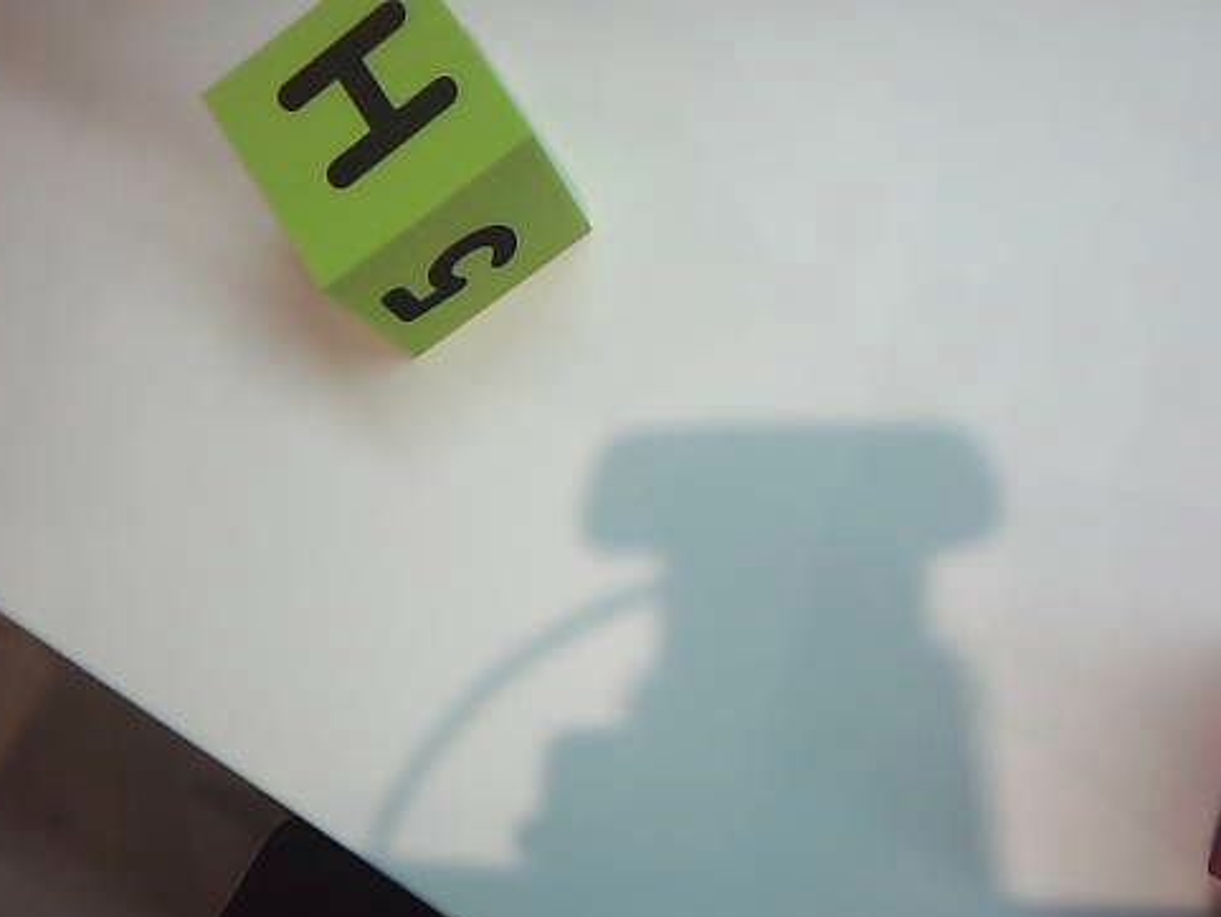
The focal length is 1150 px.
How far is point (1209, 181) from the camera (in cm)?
23.6
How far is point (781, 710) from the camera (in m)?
0.248
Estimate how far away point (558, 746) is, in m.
0.259
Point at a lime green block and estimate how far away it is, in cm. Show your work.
Location: (398, 165)
Edge pixels: (287, 233), (506, 87)
Size in the image = √((506 - 287)² + (233 - 87)²) = 263 px
True size ≈ 5.1 cm
Distance = focal length · true size / size in the image = 1150 · 5.1 / 263 = 22.3 cm
